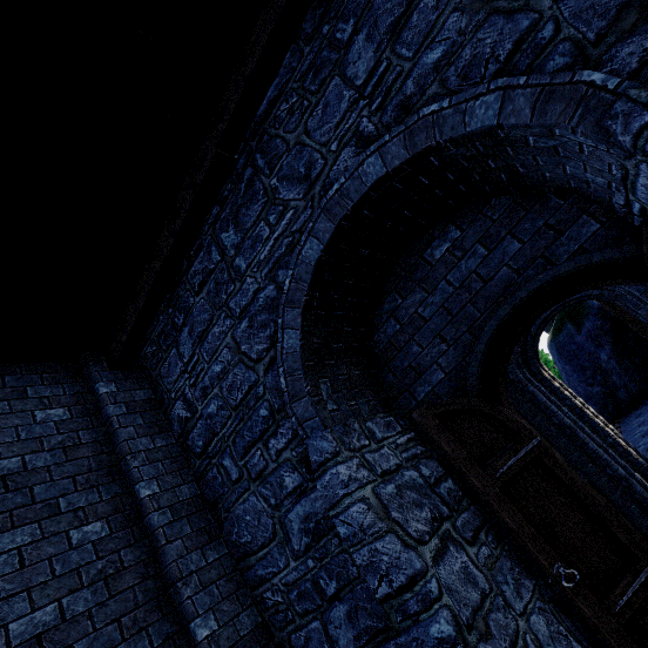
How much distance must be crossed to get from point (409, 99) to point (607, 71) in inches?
50.2

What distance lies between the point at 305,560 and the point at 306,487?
69 cm

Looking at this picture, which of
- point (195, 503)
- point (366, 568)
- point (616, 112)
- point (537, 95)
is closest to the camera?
point (616, 112)

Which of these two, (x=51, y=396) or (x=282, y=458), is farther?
(x=51, y=396)

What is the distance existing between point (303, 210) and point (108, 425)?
350cm

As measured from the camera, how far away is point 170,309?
5013mm

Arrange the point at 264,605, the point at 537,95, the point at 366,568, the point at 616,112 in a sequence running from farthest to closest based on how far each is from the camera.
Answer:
the point at 264,605
the point at 366,568
the point at 537,95
the point at 616,112

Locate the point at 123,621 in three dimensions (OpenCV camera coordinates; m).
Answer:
(-1.82, 2.71, 3.25)

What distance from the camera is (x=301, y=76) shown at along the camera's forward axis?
3.77 meters

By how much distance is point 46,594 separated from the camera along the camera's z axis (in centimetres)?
309

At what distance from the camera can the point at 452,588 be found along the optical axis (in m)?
2.76

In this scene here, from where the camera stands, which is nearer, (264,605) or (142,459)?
(264,605)

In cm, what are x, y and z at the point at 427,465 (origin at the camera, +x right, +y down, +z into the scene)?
(109, 149, 390)

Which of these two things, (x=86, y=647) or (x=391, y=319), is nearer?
(x=86, y=647)

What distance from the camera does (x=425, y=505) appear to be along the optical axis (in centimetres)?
335

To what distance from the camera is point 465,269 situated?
13.1 ft

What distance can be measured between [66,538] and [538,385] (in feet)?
20.6

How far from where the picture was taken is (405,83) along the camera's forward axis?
10.1 ft

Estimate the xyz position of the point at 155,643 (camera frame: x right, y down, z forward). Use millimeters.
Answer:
(-1539, 2925, 3263)

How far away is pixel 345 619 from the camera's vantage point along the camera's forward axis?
10.4 feet

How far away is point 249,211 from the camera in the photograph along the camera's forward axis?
4138mm

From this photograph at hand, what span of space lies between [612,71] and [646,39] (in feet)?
0.61

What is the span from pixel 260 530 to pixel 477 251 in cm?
368
